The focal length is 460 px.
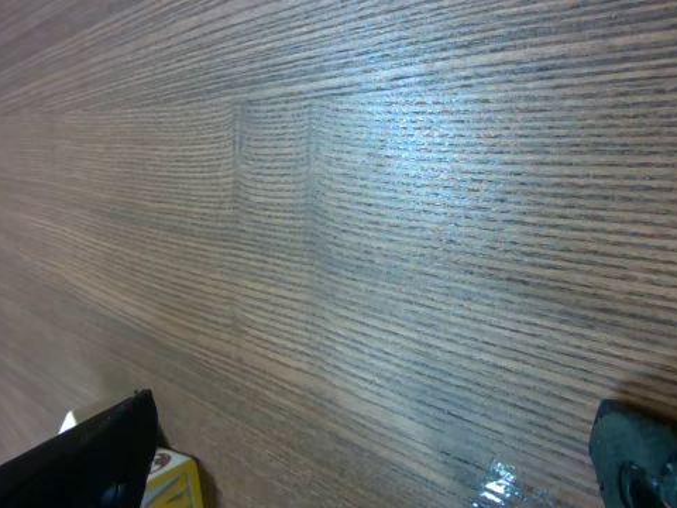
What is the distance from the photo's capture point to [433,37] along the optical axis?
0.100 meters

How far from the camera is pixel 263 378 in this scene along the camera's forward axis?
15.7 cm

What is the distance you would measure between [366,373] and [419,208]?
0.050 metres

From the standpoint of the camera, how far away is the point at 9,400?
368mm

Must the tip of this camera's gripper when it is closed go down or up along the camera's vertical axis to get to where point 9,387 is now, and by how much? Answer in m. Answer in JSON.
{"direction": "down", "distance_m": 0.066}

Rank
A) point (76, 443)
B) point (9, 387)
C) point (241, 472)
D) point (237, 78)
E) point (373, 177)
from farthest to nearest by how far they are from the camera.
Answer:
1. point (9, 387)
2. point (241, 472)
3. point (237, 78)
4. point (373, 177)
5. point (76, 443)

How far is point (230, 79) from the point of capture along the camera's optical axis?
14.3 cm

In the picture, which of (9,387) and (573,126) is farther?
(9,387)

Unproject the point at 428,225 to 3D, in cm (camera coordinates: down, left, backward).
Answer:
(-0.7, -2.2, -10.9)

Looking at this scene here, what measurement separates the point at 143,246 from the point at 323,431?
0.345 ft

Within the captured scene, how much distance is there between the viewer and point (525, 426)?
101 millimetres

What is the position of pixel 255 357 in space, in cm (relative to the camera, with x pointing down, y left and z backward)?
(3.5, 2.7, -15.8)

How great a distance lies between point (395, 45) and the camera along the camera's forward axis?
0.107 meters

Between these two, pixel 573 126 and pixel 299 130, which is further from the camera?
pixel 299 130

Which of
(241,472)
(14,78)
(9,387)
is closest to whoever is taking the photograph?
(241,472)

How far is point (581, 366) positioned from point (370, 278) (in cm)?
5.5

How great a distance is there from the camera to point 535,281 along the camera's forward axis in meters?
0.095

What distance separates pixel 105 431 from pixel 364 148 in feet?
0.268

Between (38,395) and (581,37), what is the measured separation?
0.366 m

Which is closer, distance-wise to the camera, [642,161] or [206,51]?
[642,161]

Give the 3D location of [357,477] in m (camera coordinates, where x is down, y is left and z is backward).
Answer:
(0.067, -0.006, -0.137)

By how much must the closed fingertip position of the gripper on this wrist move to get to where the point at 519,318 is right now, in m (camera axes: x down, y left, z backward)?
(-0.020, -0.032, -0.004)

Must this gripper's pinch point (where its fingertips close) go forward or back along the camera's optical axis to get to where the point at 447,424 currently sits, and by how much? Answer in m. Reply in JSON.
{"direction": "forward", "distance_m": 0.020}

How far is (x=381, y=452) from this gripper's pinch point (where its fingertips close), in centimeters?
4.2

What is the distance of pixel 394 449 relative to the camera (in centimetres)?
12.7

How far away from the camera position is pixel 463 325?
107 mm

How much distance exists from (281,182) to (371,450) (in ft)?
0.271
